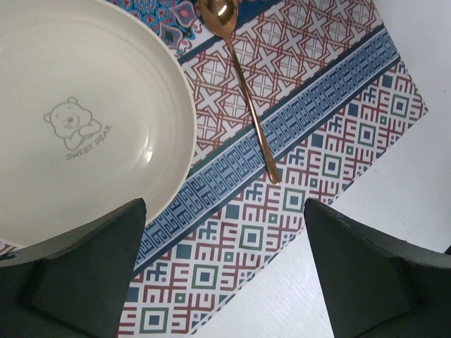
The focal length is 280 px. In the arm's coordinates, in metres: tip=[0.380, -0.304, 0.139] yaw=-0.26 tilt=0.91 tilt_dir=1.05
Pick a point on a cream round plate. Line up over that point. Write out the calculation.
Cream round plate: pixel (97, 113)
Going straight down, the gripper lands at: (183, 188)
Error right in the image ≈ -0.076 m
Error up in the image ≈ 0.068 m
Image right, in the arm's axes = (cos(yaw), sin(yaw)) = (cos(-0.26), sin(-0.26)) = (0.966, -0.257)
Image up, in the arm's axes = (-sin(yaw), cos(yaw)) = (0.257, 0.966)
Move = error right · image right + error up · image up = -0.076 · (0.966, -0.257) + 0.068 · (0.257, 0.966) = (-0.056, 0.085) m
Goal = tip + move = (0.380, -0.304) + (-0.056, 0.085) = (0.324, -0.219) m
Length of the move = √((-0.056)² + 0.085²) = 0.102 m
Lined up already (within 0.02 m)? 0.102 ≥ 0.02, so no
